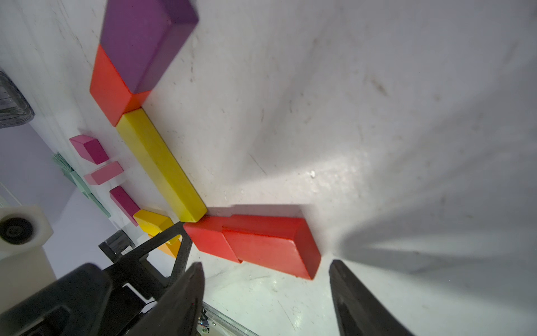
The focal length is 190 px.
To point right at the red block at (273, 243), I need to shift 0.4 cm right and 0.7 cm up.
To bring the tool in line with the orange block at (116, 100), nudge it left.
To bring the tool in line with the dark purple block at (148, 28), nudge it left.
From the fingertips, the distance to the long yellow block at (136, 130) comes to 12.3 cm.
The forward distance from the fingertips along the tool axis to the red block at (273, 243) is 1.1 cm.
